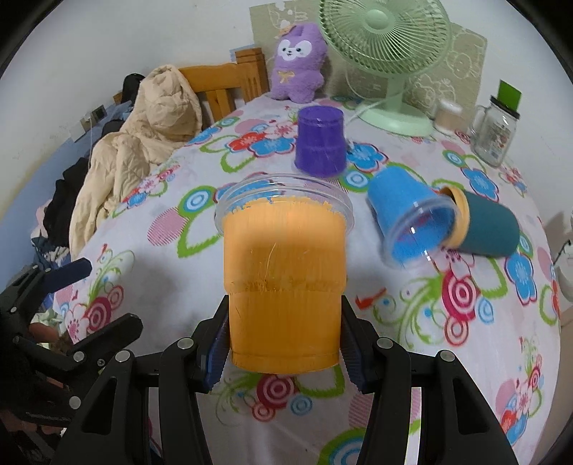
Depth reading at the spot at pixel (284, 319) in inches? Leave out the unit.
3.2

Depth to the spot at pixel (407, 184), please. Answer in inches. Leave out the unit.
6.3

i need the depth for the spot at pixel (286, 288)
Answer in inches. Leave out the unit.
3.3

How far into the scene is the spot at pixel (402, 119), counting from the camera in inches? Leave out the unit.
13.1

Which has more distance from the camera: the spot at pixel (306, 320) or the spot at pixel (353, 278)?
spot at pixel (353, 278)

